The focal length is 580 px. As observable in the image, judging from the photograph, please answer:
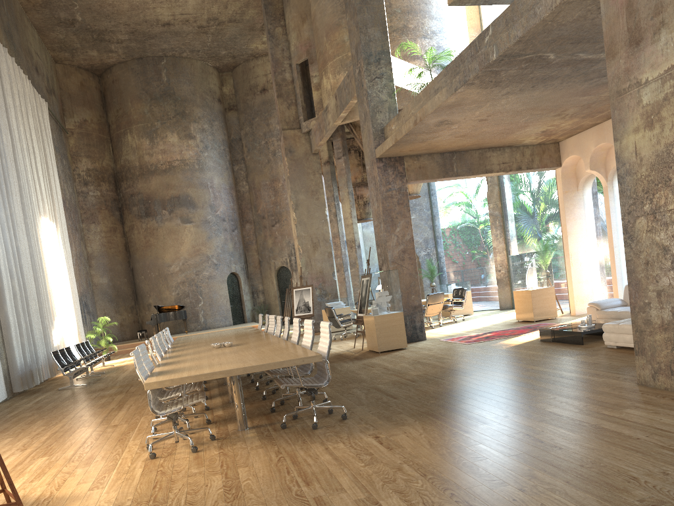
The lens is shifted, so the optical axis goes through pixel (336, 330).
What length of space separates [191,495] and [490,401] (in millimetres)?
3142

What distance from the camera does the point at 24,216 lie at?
14.5 meters

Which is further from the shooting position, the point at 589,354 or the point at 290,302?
the point at 290,302

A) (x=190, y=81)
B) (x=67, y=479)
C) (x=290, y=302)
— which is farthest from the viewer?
(x=190, y=81)

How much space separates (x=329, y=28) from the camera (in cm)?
1546

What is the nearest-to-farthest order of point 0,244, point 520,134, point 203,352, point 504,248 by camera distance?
point 203,352 → point 520,134 → point 0,244 → point 504,248

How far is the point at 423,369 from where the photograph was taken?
8496mm

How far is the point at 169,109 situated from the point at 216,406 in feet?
63.7

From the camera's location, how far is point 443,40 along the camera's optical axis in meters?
15.1

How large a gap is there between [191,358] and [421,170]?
23.7 ft

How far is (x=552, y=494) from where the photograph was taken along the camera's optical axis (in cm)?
336

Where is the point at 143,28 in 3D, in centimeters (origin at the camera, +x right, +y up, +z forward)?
(-700, 1096, 2097)

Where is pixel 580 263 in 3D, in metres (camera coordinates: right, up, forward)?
(5.51, 1.52, 13.08)

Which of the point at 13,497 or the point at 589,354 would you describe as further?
the point at 589,354

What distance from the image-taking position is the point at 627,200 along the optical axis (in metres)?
5.51

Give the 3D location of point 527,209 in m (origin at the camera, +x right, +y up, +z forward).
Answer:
(11.35, 7.23, 34.46)

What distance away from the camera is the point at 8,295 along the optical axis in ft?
40.6

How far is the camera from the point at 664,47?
485 centimetres

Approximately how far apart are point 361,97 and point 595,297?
25.6 metres

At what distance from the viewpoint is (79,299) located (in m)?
20.5

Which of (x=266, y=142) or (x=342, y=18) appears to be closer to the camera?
(x=342, y=18)

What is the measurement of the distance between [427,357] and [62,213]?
48.4ft

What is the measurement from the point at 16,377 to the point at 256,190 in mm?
15773
